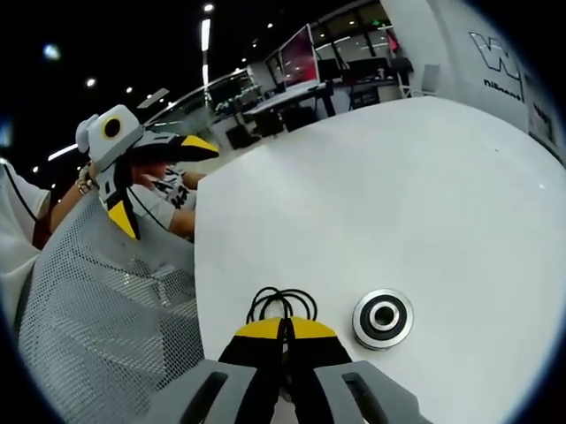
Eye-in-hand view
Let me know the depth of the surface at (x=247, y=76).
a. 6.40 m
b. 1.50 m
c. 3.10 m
c.
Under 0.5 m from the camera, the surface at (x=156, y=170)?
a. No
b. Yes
b.
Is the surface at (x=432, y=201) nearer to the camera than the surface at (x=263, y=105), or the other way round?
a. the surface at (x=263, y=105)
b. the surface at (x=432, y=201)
b.
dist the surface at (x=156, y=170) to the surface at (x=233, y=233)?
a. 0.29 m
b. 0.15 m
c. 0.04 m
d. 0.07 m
b.
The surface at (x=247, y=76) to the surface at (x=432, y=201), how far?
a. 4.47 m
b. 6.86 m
a.
